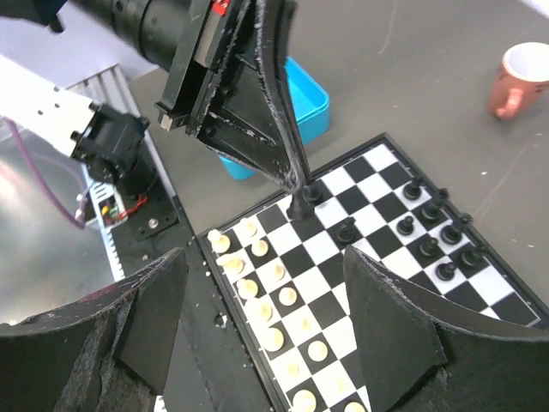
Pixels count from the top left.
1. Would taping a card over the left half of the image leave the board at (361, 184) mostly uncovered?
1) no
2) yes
2
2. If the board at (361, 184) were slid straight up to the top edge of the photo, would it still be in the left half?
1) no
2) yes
1
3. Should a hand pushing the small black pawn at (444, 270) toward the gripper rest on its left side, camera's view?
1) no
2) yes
1
